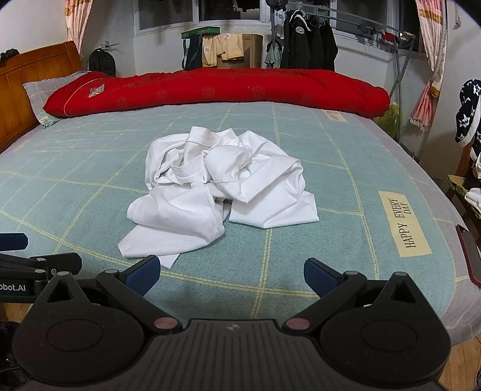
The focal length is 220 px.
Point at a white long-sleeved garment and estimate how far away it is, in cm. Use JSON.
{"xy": [197, 171], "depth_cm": 28.3}
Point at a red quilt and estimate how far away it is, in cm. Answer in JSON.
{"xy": [94, 93], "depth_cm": 86.4}
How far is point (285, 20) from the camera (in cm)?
124.9
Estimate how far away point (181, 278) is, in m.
0.249
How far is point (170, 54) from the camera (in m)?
2.095
